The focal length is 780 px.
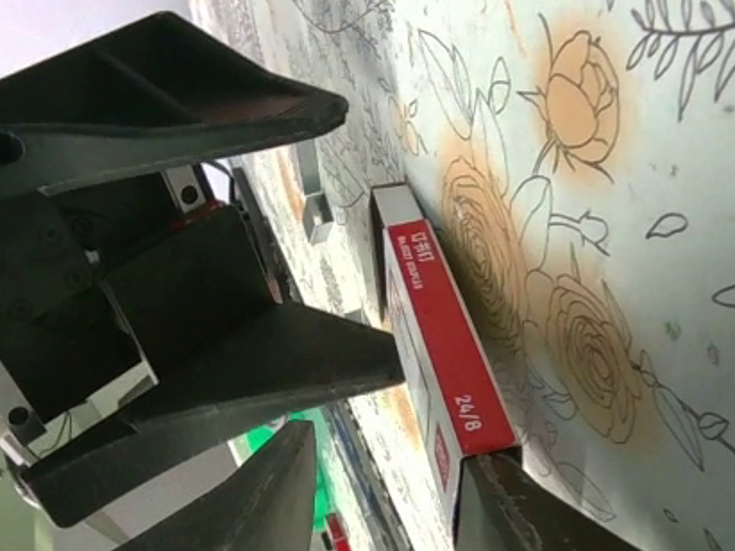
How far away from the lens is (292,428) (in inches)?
5.37

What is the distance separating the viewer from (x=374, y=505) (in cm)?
45.4

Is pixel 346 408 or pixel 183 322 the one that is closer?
pixel 183 322

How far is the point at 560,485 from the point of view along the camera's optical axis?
5.70 inches

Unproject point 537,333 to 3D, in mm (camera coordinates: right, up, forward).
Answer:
(30, -10, 136)

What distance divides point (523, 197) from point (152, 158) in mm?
96

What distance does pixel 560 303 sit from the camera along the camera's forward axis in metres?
0.122

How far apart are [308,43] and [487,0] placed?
0.496 ft

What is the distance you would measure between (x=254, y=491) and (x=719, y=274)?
0.064 metres

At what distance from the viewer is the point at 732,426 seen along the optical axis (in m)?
0.086

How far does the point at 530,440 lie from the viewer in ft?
0.508

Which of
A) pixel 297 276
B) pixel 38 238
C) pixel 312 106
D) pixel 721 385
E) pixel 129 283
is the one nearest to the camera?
pixel 721 385

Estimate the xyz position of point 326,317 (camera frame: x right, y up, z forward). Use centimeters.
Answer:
(-1.3, -1.4, 24.8)

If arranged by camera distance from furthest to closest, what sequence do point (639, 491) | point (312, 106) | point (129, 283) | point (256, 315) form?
point (256, 315), point (129, 283), point (312, 106), point (639, 491)

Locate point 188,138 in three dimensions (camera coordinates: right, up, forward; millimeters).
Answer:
(-41, 31, 182)

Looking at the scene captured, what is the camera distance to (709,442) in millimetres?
91

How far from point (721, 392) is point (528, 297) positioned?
5.1cm

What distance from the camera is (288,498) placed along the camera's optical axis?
10.6 centimetres

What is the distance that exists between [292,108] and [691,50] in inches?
4.46

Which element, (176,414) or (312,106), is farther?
(176,414)

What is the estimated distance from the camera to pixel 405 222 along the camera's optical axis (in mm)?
177

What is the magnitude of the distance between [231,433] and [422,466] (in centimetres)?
8.3
